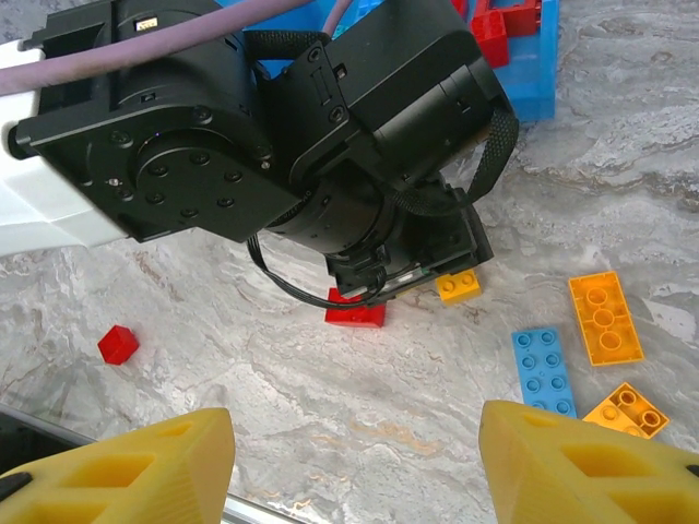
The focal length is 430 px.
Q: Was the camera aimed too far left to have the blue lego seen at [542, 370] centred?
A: yes
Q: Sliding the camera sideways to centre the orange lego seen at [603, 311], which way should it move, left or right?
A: right
